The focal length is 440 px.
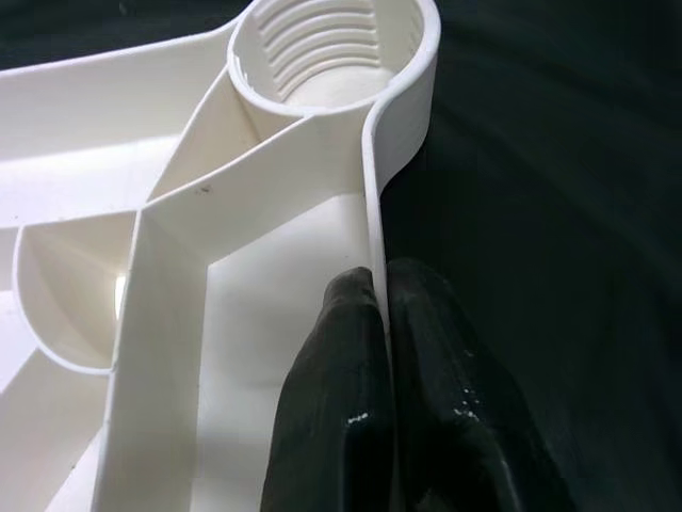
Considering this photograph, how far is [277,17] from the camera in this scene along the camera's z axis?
13.9 cm

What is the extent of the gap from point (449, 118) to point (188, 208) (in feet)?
0.293

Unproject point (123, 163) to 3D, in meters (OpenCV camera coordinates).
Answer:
(-0.088, -0.037, 0.170)

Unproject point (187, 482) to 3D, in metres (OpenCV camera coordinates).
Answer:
(-0.040, 0.057, 0.108)

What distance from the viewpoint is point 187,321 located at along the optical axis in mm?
126

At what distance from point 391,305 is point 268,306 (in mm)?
62

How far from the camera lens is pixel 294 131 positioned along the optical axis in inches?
4.54

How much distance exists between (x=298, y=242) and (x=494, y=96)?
0.280ft

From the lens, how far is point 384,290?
3.08 inches

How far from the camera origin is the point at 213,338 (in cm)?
12.7

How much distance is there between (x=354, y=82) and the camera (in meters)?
0.151

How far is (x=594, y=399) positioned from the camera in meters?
0.108

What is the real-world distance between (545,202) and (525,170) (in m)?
0.013

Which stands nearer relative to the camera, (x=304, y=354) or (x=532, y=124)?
(x=304, y=354)

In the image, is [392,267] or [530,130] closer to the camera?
[392,267]

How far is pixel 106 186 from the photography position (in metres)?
0.164

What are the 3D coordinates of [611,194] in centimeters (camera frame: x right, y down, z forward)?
(8.1, -1.9, 12.9)

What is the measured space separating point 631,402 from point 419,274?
0.072 meters

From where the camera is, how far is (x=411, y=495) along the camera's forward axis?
0.205ft

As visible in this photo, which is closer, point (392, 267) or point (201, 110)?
point (392, 267)

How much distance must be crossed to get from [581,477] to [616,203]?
7.7 cm
